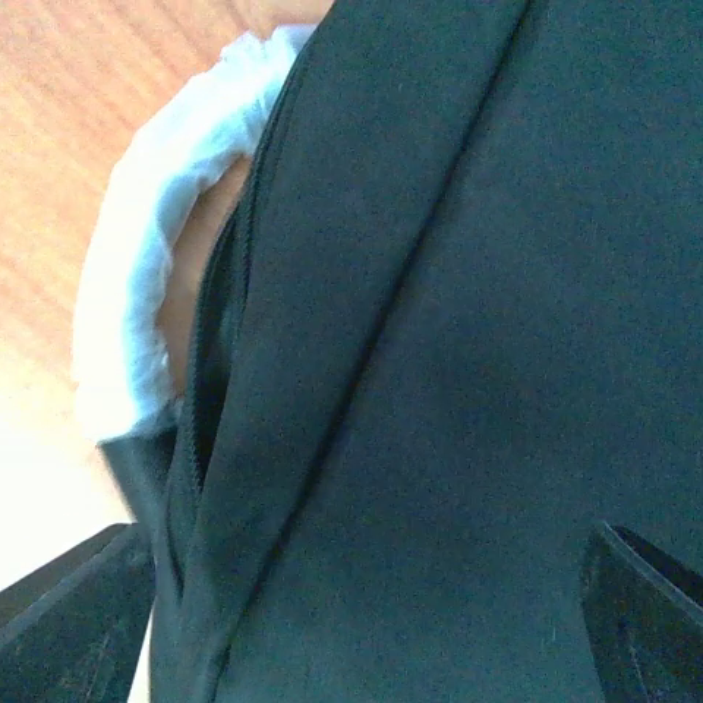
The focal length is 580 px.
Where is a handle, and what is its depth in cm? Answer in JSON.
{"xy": [134, 293], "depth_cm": 12.7}
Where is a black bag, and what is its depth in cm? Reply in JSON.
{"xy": [522, 293], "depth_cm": 13.6}
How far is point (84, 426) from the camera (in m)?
0.141
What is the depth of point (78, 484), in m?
0.142
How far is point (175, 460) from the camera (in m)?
0.124
